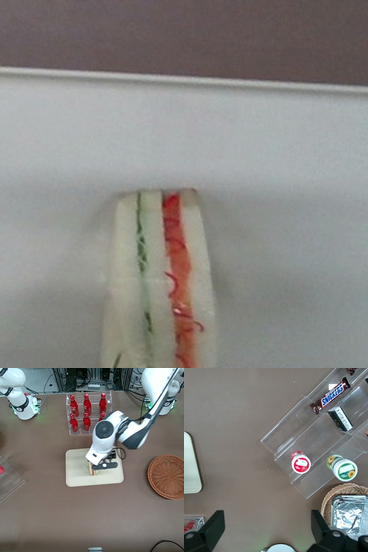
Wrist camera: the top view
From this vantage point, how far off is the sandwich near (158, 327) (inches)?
approximately 12 inches
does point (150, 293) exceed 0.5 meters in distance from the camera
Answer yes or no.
no
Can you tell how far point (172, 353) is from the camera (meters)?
approximately 0.29 meters
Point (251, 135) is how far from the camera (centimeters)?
approximately 35 centimeters
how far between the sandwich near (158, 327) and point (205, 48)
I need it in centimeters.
approximately 16 centimeters
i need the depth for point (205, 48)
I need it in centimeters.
approximately 34 centimeters
